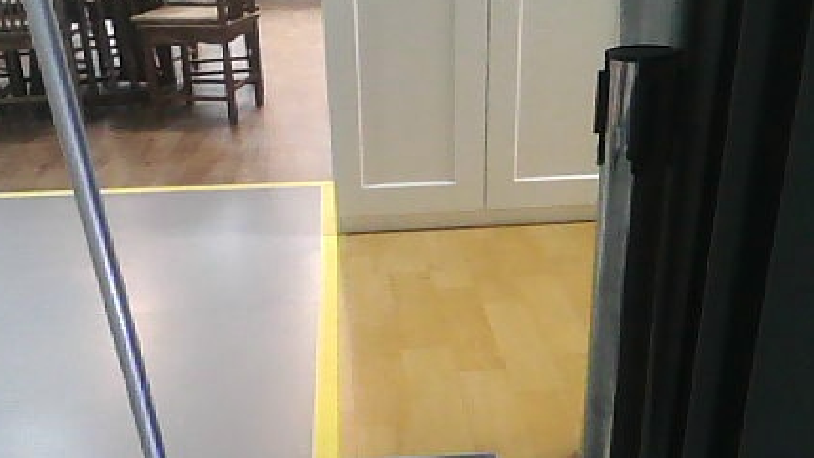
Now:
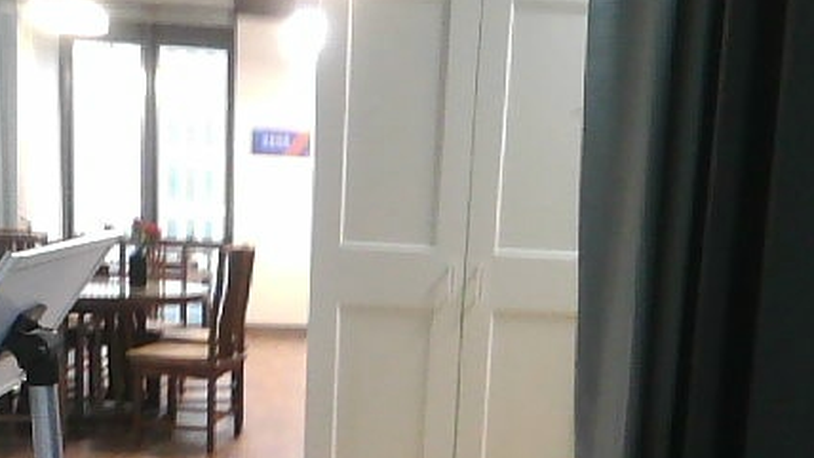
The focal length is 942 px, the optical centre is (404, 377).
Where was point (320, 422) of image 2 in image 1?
[342, 66]
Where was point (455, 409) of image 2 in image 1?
[486, 41]
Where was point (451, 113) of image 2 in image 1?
out of view
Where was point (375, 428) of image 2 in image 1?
[402, 69]
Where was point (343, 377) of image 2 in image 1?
[363, 11]
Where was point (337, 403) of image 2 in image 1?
[359, 43]
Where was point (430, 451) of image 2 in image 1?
[462, 91]
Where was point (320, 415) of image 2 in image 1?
[342, 57]
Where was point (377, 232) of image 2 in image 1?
out of view
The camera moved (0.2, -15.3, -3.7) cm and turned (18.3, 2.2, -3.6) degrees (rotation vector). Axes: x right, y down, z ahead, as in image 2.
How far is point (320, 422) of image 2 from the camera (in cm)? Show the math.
Match in image 1: (342, 66)
Lens distortion: small
With the camera's turn undone = (342, 66) rotated by (-18.3, -2.2, 3.6) degrees = (319, 373)
Disparity in y = 373 − 422 = -49 px
Pixels from centre = 373 − 377 = -4 px
Depth = (focal length × move down − pixels from centre × move ahead) ÷ disparity = (942 × (-15.3) − (-4) × (-3.7)) ÷ (-49) = (-14412.6 − 14.8) ÷ (-49) = -14427.4 ÷ (-49) = 294.4 cm
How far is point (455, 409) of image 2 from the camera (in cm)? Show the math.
Match in image 1: (486, 41)
Lens distortion: small
With the camera's turn undone = (486, 41) rotated by (-18.3, -2.2, 3.6) degrees = (456, 360)
Disparity in y = 360 − 409 = -49 px
Pixels from centre = 360 − 377 = -17 px
Depth = (focal length × move down − pixels from centre × move ahead) ÷ disparity = (942 × (-15.3) − (-17) × (-3.7)) ÷ (-49) = (-14412.6 − 62.9) ÷ (-49) = -14475.5 ÷ (-49) = 295.4 cm
